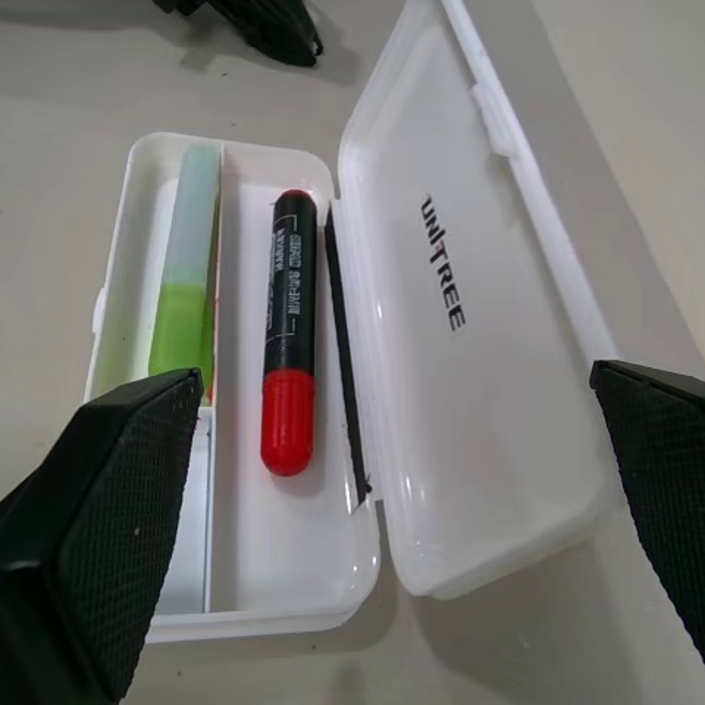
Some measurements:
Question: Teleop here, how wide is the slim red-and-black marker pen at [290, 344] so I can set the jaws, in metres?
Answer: ~0.017 metres

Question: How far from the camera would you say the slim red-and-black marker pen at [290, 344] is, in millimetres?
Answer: ~199 millimetres

